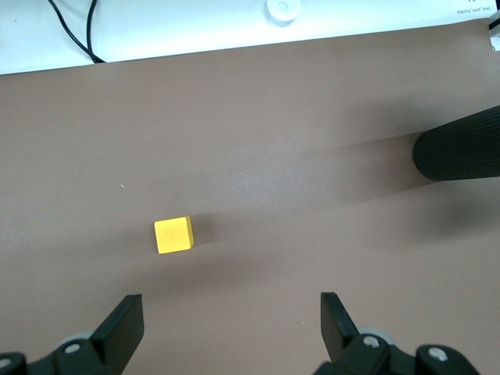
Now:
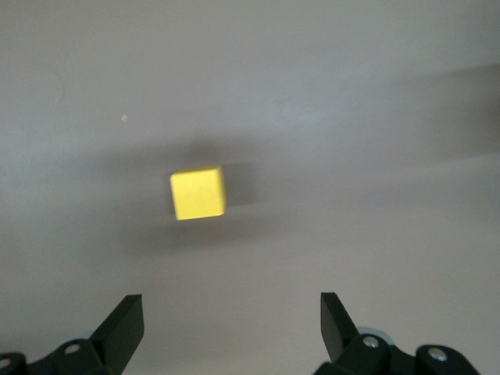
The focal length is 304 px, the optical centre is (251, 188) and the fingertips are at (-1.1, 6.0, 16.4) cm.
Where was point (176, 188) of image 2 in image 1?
[157, 231]
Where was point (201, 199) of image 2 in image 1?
[175, 238]
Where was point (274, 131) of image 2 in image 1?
[227, 190]
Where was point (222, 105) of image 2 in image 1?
[189, 174]
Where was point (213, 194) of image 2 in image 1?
[184, 233]
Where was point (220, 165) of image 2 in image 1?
[189, 215]
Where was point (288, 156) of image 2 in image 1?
[238, 207]
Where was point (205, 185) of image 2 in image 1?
[178, 227]
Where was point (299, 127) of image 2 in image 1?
[244, 187]
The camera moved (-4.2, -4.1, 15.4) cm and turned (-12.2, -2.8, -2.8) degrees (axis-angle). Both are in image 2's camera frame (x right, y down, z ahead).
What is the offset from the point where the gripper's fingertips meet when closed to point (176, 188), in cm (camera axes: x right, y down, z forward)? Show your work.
In image 1: (157, 231)
Lens distortion: small
Without the rotation = (157, 231) rotated by (12.2, 2.8, 2.8) degrees = (173, 162)
Parallax in y = 162 - 188 = -26 px
Pixels from centre = 162 - 188 = -26 px
Depth = (focal length × move down - pixels from centre × move ahead) / parallax = (304 × (-4.1) - (-26) × 15.4) / (-26) = (-1246.4 - (-400.4)) / (-26) = -846 / (-26) = 32.5 cm
Right of the camera = (x - centre x) × depth / focal length = (176 - 251) × 32.5 / 304 = -8.0 cm
Down from the camera = (y - centre y) × depth / focal length = (188 - 188) × 32.5 / 304 = 0.0 cm
Offset = (right, down, depth) - fingertips = (-8.0, 0.0, 32.5) - (-1.1, 6.0, 16.4) = (-6.9, -6.0, 16.1) cm
Between the fingers? no
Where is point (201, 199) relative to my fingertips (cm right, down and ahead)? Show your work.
In image 1: (175, 238)
Lens distortion: small
Without the rotation = (175, 238) rotated by (12.2, 2.8, 2.8) degrees = (191, 169)
Parallax in y = 169 - 199 = -30 px
Pixels from centre = 169 - 188 = -19 px
Depth = (focal length × move down - pixels from centre × move ahead) / parallax = (304 × (-4.1) - (-19) × 15.4) / (-30) = (-1246.4 - (-292.6)) / (-30) = -953.8 / (-30) = 31.8 cm
Right of the camera = (x - centre x) × depth / focal length = (201 - 251) × 31.8 / 304 = -5.2 cm
Down from the camera = (y - centre y) × depth / focal length = (199 - 188) × 31.8 / 304 = 1.2 cm
Offset = (right, down, depth) - fingertips = (-5.2, 1.2, 31.8) - (-1.1, 6.0, 16.4) = (-4.1, -4.8, 15.4) cm
Between the fingers? no
